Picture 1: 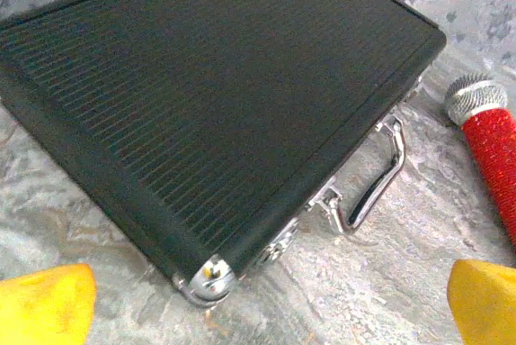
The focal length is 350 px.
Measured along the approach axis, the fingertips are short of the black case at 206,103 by 12.7 centimeters.
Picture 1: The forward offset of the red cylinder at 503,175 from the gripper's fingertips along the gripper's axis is 17.4 centimeters.
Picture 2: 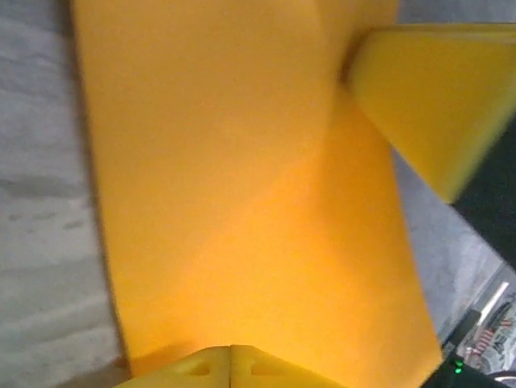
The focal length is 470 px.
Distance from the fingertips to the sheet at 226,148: 4.4 centimeters.
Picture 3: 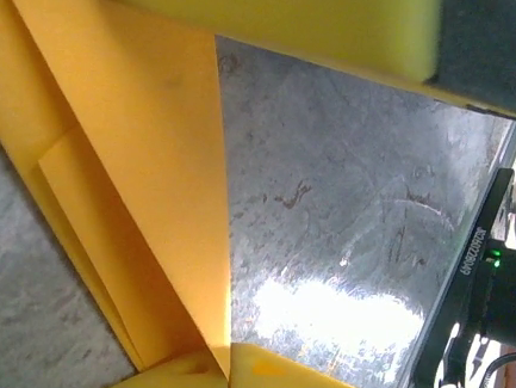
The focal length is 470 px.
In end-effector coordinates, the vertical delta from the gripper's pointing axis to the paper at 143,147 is 4.7 centimeters up.
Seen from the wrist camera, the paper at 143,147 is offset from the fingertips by 1.3 centimeters to the left.
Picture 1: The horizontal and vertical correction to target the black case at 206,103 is 3.6 centimeters to the left and 0.7 centimeters up.
